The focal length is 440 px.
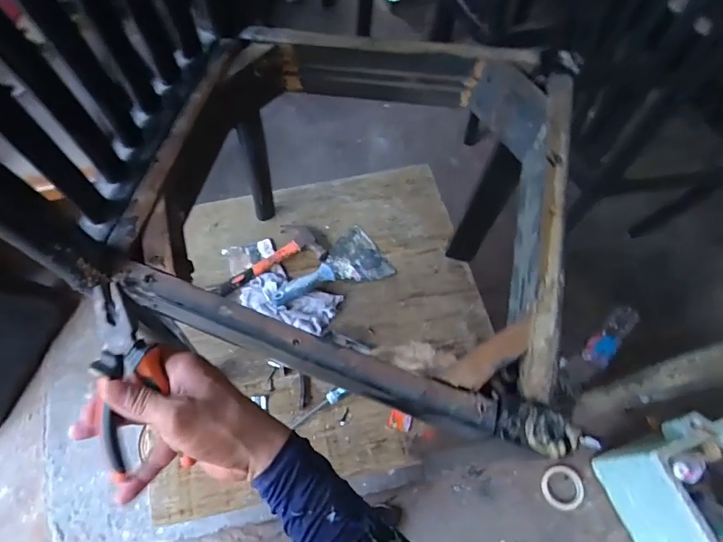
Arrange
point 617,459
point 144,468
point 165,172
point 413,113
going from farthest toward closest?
point 413,113 → point 617,459 → point 165,172 → point 144,468

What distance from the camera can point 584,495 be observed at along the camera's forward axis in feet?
3.789

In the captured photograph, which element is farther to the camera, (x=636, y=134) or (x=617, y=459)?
(x=617, y=459)

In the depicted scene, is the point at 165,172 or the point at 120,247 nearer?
the point at 120,247

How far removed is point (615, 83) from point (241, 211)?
2.575 ft

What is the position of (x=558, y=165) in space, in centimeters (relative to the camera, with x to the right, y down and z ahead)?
(18.1, -9.8, 42.1)

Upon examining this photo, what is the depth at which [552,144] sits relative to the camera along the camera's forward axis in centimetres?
43.9

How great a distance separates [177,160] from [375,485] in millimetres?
1000

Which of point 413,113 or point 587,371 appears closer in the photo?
point 587,371

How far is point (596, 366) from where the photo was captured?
49.46 inches

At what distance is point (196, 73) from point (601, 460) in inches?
48.60

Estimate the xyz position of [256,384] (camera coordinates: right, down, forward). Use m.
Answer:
(-0.176, 0.189, 0.731)

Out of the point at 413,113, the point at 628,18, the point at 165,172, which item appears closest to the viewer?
the point at 165,172

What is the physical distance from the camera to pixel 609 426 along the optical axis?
46.31 inches

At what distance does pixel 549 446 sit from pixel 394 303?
1.729 ft

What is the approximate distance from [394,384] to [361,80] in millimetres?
375

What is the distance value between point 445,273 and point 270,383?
1.237 feet

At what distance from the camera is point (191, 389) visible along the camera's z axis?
333mm

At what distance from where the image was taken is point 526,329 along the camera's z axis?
351 millimetres

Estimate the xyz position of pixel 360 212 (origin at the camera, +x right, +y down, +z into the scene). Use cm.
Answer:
(-0.4, -11.6, 87.4)

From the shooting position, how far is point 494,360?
13.35 inches

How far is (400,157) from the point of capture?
1673 mm

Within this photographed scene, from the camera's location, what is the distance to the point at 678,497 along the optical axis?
914 millimetres
